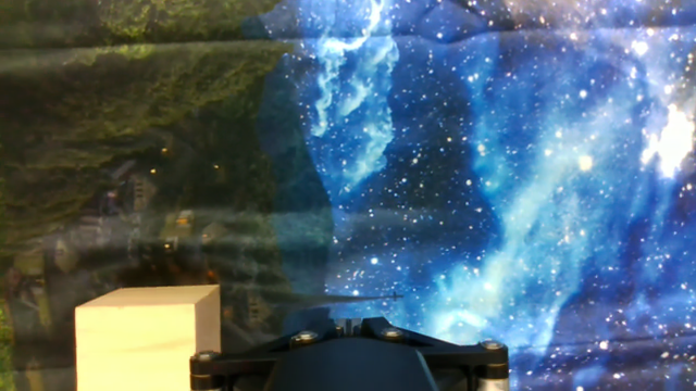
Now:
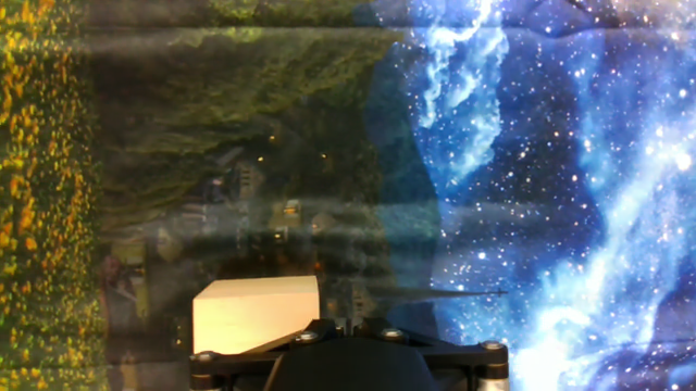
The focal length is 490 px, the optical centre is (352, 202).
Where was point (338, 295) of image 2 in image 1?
[234, 303]
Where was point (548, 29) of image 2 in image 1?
[440, 35]
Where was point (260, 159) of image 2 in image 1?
[152, 171]
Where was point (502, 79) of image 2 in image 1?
[393, 87]
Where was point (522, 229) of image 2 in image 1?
[414, 234]
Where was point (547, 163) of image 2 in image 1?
[440, 168]
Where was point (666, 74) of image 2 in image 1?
[565, 75]
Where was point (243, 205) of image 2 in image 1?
[136, 217]
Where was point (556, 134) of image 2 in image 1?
[449, 139]
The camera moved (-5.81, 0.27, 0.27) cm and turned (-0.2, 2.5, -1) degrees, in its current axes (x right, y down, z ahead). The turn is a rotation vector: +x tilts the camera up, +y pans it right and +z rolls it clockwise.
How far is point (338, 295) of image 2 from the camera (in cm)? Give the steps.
Match in image 1: (234, 303)
Lens distortion: small
With the camera's turn undone = (234, 303) rotated by (0.2, -2.5, 1) degrees = (209, 300)
Shift in x = 209 - 338 = -129 px
Pixels from centre = 209 - 352 = -143 px
Depth = (focal length * move right - pixels from centre * move ahead) / shift = (490 * (-5.81) - (-143) * 0.27) / (-129) = (-2846.9 - (-38.61)) / (-129) = -2808.29 / (-129) = 21.8 cm
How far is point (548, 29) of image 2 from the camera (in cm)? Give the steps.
Match in image 1: (440, 35)
Lens distortion: small
With the camera's turn undone = (440, 35) rotated by (0.2, -2.5, 1) degrees = (421, 36)
Shift in x = 421 - 548 = -127 px
Pixels from centre = 421 - 352 = 69 px
Depth = (focal length * move right - pixels from centre * move ahead) / shift = (490 * (-5.81) - 69 * 0.27) / (-127) = (-2846.9 - 18.63) / (-127) = -2865.53 / (-127) = 22.6 cm
